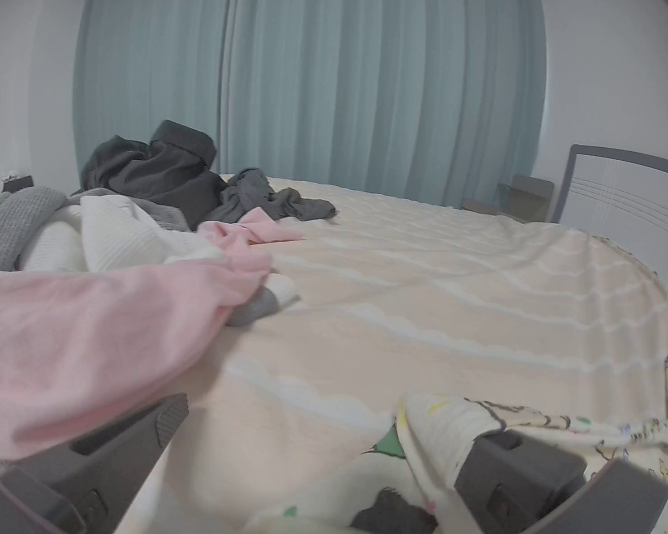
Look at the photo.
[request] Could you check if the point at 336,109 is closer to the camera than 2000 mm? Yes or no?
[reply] yes
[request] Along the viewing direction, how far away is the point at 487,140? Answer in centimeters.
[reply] I'd estimate 109.3 cm.
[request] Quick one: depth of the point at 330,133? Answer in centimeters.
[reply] Estimated at 108.9 cm.
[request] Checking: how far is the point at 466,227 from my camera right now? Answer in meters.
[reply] 0.600 m.
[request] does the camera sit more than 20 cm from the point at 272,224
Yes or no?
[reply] yes
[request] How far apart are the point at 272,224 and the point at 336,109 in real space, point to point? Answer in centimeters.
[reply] My estimate is 103.4 cm.
